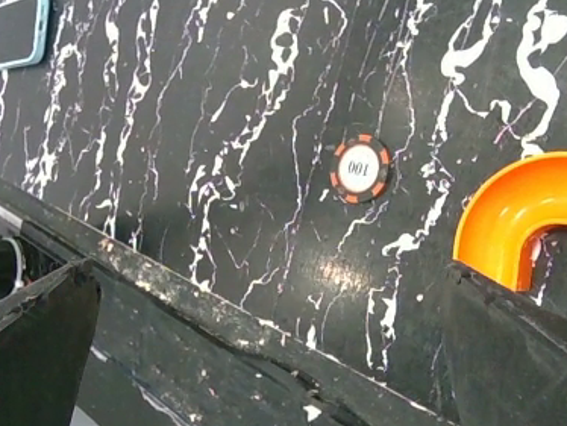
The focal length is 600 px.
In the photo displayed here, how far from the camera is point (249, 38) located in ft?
1.368

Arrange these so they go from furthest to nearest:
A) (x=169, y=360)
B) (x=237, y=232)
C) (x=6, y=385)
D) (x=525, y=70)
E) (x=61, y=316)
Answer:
(x=169, y=360) > (x=237, y=232) > (x=525, y=70) > (x=61, y=316) > (x=6, y=385)

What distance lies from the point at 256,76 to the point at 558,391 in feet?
1.140

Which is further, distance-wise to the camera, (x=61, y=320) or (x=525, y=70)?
(x=525, y=70)

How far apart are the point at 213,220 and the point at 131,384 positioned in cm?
15.5

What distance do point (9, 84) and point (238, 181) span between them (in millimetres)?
401

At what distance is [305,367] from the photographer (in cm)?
36.6

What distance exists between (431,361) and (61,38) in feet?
1.603

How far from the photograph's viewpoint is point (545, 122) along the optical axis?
0.922 ft

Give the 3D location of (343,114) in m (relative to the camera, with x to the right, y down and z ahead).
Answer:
(0.036, -0.060, 0.358)

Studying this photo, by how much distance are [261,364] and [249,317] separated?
31 mm

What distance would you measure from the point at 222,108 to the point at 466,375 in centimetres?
33.2

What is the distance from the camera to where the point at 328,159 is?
14.31 inches

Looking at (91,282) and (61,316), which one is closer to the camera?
(61,316)

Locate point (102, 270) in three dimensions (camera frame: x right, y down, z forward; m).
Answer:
(-0.159, 0.050, 0.519)

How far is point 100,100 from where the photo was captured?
1.761ft

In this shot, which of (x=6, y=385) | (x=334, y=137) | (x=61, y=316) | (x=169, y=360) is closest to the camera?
(x=6, y=385)

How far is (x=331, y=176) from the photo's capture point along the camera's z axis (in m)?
0.358

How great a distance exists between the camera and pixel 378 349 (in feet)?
1.086

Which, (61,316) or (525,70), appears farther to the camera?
(525,70)

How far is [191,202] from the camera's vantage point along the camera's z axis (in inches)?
17.42

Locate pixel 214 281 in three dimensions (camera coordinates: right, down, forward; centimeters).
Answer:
(-4.9, 4.8, 42.0)

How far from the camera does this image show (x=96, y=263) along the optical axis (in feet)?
1.731
